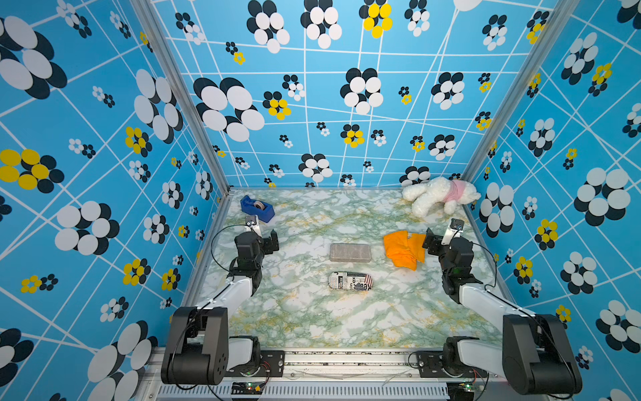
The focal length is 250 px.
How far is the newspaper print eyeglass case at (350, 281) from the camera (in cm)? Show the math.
Actual span ≈ 15.6 cm
Opposite edges: (328, 279), (371, 283)
Span in pixels = √((371 − 328)² + (283 − 279)²) = 43 px
Distance from the camera = focal length × actual span ÷ span in pixels = 250 × 15.6 ÷ 43 = 90.7 cm
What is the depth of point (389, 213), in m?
1.132
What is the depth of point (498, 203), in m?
1.005
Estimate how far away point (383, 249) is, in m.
1.007
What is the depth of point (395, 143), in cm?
108.1
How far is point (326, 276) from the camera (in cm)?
93.5
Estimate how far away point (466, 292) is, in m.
0.614
